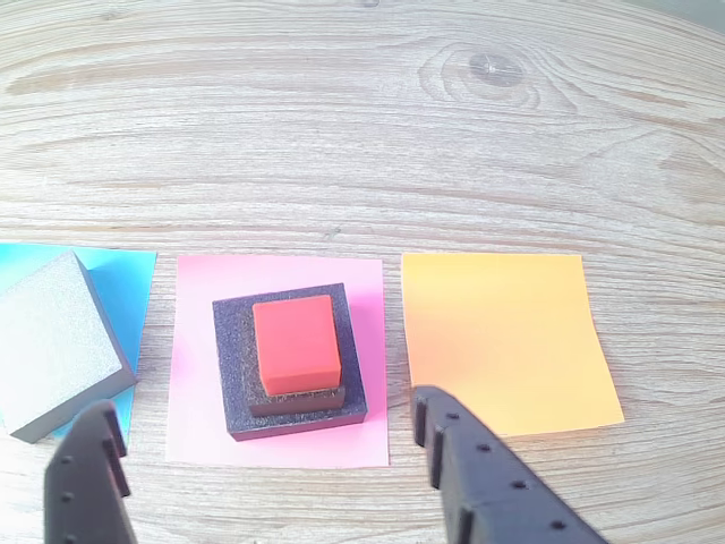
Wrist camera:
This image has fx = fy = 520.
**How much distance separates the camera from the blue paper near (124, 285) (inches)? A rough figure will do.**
Approx. 11 inches.

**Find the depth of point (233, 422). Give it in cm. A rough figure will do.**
Approx. 21 centimetres.

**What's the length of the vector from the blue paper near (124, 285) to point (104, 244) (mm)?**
Approx. 34 millimetres.

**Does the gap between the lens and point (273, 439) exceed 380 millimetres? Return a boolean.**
False

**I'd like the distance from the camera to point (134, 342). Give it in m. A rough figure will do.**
Approx. 0.25 metres.

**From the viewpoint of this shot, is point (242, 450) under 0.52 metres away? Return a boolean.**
True

